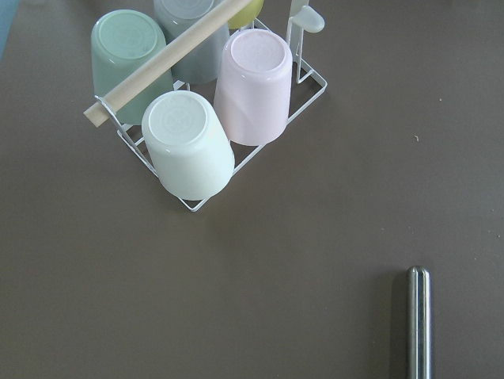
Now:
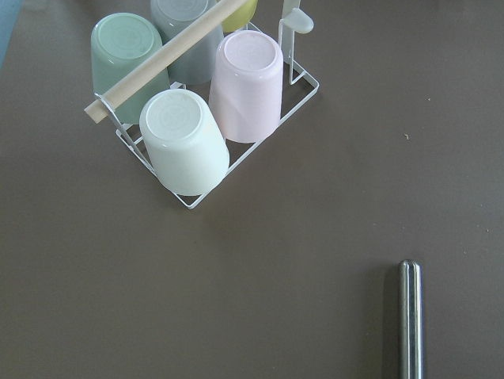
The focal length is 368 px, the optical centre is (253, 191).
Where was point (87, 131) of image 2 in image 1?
[87, 130]
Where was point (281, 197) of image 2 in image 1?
[287, 200]
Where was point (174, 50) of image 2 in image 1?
[178, 50]
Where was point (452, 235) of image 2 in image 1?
[462, 241]
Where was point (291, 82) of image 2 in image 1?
[298, 81]
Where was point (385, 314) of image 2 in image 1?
[393, 321]
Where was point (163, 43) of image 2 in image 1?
[167, 42]
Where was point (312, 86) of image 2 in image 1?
[319, 85]
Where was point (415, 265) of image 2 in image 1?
[425, 272]
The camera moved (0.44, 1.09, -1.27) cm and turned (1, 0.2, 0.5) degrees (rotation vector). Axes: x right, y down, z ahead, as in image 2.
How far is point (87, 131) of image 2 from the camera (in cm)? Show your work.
Match in image 1: (87, 130)
Lens distortion: small
With the camera's turn undone = (87, 130) rotated by (-1, -0.2, -0.5) degrees = (85, 138)
Shift in y = 138 - 131 = 7 px, too small to triangulate
Estimated depth ≈ 45.6 cm
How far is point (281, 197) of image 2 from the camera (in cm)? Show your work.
Match in image 1: (287, 200)
Lens distortion: small
With the camera's turn undone = (287, 200) rotated by (-1, -0.2, -0.5) degrees = (286, 206)
Shift in y = 206 - 197 = 9 px, too small to triangulate
Estimated depth ≈ 44.7 cm
